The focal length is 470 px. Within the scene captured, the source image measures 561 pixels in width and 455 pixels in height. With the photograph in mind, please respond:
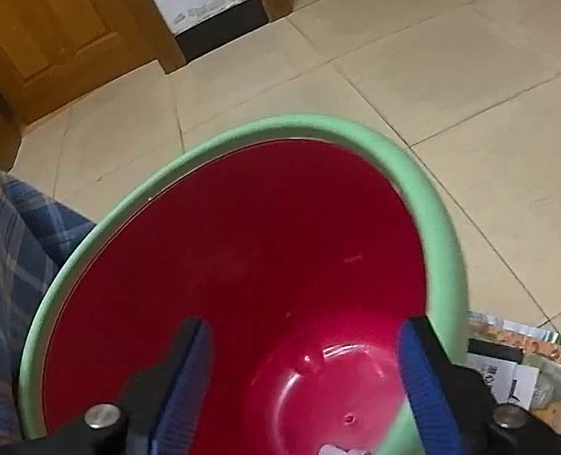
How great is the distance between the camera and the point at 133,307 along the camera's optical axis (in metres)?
0.322

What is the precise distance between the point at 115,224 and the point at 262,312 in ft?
0.531

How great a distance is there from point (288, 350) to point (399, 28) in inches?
48.37

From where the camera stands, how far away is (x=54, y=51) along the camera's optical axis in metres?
1.782

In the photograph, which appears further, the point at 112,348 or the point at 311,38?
the point at 311,38

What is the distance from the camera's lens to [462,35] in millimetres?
1217

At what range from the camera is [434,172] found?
0.932m

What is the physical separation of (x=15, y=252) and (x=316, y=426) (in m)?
0.312

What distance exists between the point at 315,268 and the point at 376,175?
0.533 ft

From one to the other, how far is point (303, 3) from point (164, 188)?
166.1 cm

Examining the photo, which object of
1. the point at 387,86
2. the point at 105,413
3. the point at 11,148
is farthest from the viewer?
the point at 11,148

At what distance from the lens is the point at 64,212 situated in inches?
19.57

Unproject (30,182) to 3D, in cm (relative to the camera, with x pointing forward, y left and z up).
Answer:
(161.7, 95.9, 16.2)

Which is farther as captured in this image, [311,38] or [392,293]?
[311,38]

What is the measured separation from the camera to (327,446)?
0.373 meters

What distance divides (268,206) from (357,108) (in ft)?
2.985

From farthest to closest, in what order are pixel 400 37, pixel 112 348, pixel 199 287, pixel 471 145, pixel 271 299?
pixel 400 37 > pixel 471 145 > pixel 271 299 > pixel 199 287 > pixel 112 348

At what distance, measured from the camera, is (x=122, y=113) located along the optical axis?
1654 mm

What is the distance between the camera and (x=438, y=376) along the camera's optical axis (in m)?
0.090

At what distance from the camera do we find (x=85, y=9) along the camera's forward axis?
1671 millimetres

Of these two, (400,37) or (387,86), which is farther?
(400,37)

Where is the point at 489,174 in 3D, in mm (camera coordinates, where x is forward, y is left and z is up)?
(872, -418, 104)

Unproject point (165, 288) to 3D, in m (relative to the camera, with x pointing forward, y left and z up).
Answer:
(0.340, 0.085, -0.046)
